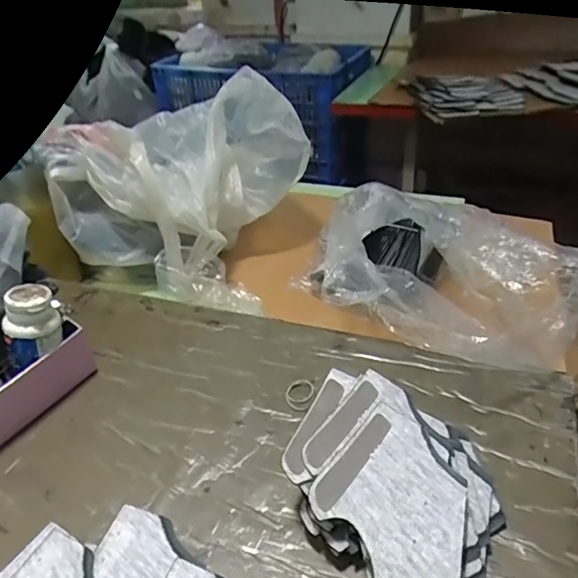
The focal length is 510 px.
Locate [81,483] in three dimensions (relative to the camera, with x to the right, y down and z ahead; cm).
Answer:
(-17.8, 16.7, 44.2)

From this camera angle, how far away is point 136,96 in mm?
1681

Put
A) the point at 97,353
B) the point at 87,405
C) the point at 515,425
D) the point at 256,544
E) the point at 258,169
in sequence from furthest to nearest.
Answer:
1. the point at 258,169
2. the point at 97,353
3. the point at 87,405
4. the point at 515,425
5. the point at 256,544

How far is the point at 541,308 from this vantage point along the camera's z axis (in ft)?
1.80

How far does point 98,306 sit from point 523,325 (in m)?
0.50

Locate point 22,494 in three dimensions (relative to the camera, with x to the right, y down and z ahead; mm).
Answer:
(-227, 174, 436)

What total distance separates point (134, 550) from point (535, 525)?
0.30m

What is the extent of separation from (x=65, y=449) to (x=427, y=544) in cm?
32.3

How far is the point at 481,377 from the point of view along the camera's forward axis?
498 mm

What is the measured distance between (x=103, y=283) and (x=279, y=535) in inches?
19.47

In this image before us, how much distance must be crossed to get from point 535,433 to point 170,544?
312mm

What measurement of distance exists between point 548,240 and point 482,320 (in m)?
0.32

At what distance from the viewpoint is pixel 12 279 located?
490mm

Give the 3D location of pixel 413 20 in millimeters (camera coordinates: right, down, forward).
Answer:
(382, -825, 1581)

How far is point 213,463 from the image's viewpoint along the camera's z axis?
1.469 ft

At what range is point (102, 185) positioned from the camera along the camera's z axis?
0.67 meters

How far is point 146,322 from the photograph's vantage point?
1.976 ft

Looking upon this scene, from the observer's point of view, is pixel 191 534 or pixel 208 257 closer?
pixel 191 534

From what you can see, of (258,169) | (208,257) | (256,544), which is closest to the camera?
(256,544)

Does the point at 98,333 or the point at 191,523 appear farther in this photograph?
the point at 98,333

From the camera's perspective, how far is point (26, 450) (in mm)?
471

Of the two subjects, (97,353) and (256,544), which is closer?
(256,544)

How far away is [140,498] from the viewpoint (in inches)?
16.83
